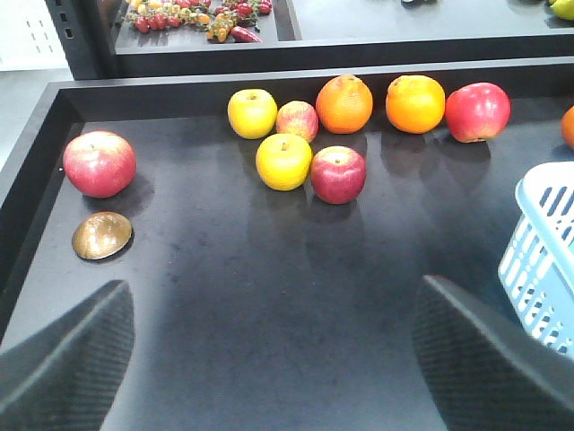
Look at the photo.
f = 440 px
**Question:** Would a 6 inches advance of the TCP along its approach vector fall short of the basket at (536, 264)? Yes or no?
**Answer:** Yes

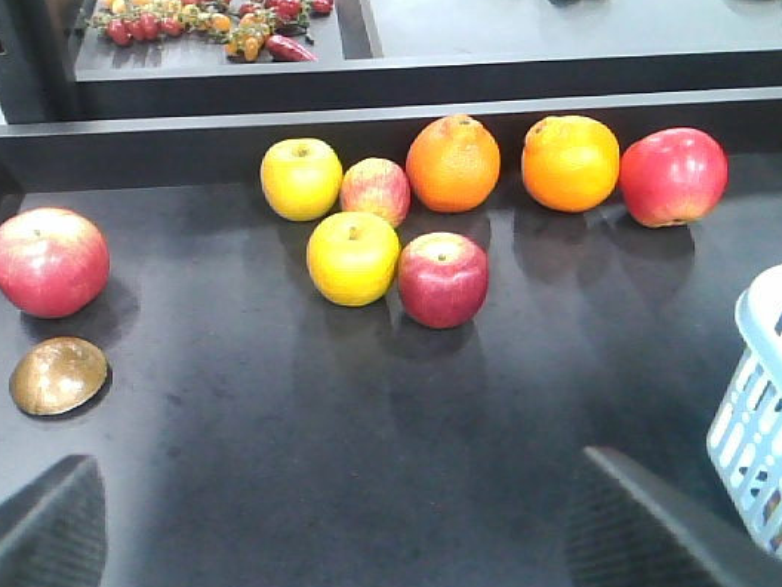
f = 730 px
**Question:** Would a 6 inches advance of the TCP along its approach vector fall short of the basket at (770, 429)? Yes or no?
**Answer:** Yes

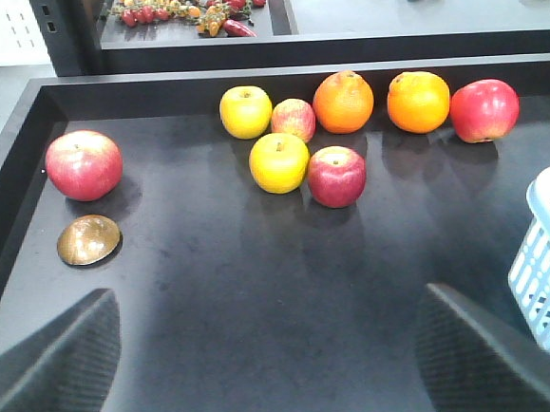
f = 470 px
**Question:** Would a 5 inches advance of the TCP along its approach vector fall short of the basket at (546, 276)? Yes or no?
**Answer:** Yes

